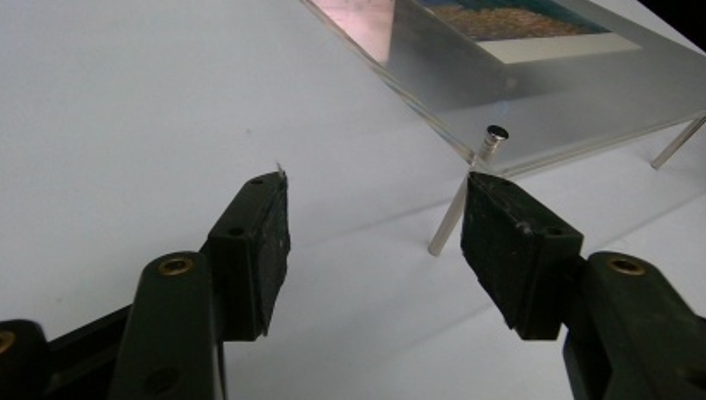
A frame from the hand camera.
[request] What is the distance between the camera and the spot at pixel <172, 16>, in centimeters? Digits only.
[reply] 22.2
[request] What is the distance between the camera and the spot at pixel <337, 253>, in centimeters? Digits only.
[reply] 16.4
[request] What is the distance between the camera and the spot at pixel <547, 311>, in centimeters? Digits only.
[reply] 7.9
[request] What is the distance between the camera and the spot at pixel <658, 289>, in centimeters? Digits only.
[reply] 6.4
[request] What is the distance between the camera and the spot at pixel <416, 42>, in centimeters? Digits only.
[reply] 18.4
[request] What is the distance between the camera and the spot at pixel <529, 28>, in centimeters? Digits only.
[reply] 22.5
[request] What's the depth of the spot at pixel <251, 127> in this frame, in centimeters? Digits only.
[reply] 19.1
